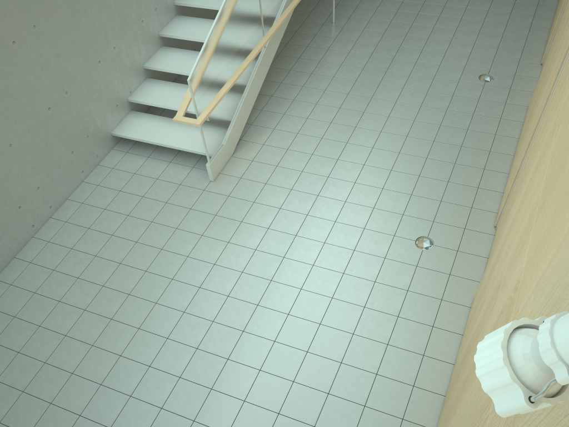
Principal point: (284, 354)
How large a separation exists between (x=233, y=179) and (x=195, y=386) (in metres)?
2.70

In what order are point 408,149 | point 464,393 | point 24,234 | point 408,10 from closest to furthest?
point 464,393 < point 24,234 < point 408,149 < point 408,10

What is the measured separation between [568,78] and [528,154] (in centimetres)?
141

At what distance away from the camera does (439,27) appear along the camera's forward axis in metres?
6.88

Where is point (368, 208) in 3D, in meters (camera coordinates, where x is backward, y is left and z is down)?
(-5.12, -0.91, -1.59)

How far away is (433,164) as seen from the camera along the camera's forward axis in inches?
212

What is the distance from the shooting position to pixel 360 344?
13.9 ft

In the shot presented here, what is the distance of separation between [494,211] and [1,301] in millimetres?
5198

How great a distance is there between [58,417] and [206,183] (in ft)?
10.2

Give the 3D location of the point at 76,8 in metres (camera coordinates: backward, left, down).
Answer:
(-4.95, 2.18, -3.64)

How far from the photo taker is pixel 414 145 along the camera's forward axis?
5581 millimetres

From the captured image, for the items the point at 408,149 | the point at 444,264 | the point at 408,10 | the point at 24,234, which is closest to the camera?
the point at 444,264

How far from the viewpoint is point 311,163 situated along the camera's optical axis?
5569 millimetres

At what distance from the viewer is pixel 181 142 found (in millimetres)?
5707

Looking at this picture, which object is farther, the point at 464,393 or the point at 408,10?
the point at 408,10

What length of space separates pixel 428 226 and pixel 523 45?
373 centimetres

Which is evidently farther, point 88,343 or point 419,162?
point 419,162

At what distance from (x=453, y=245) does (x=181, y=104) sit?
312cm

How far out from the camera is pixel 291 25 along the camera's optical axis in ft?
23.8

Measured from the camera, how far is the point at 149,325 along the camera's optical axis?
179 inches

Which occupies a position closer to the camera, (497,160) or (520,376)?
(520,376)

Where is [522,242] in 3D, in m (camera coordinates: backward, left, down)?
(-2.32, -1.17, -0.55)

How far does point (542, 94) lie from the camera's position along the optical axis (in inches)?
166
